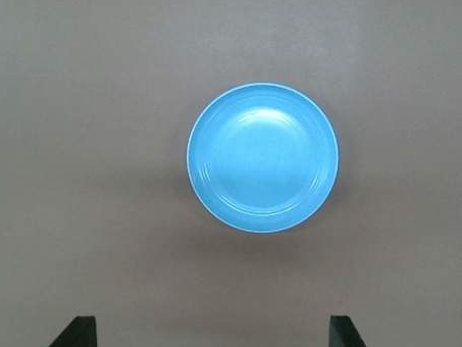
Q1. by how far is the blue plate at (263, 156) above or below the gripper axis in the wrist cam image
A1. 2.1 inches up

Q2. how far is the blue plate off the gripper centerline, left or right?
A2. 1.7 inches to the right

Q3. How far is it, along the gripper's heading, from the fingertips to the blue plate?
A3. 14.8 inches

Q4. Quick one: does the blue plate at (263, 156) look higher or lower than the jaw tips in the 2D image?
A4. higher

